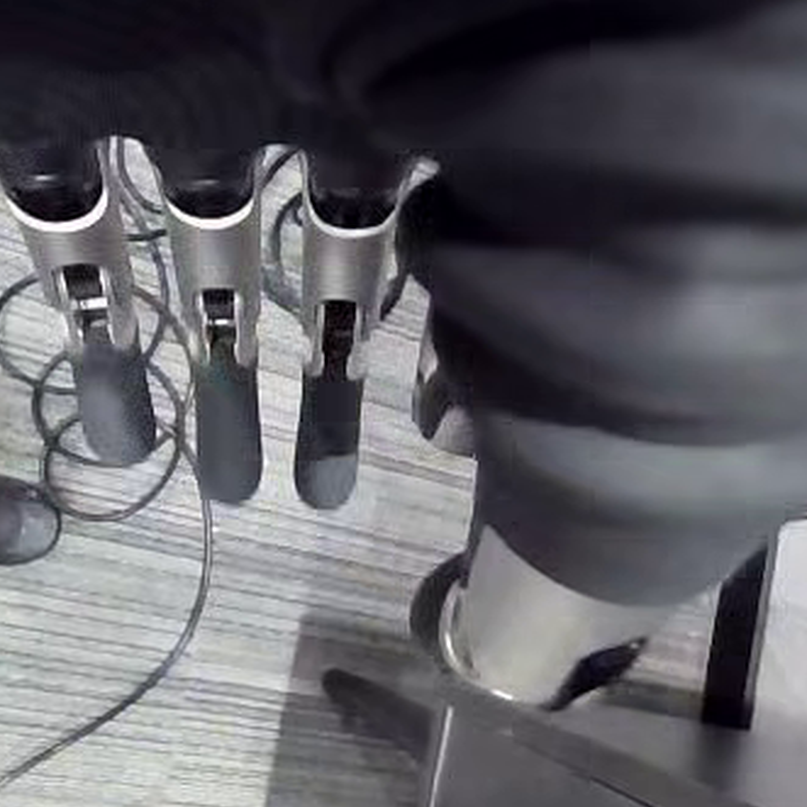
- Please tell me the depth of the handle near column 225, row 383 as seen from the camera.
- 15.2 cm
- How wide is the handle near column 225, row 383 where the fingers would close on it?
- 1.3 cm
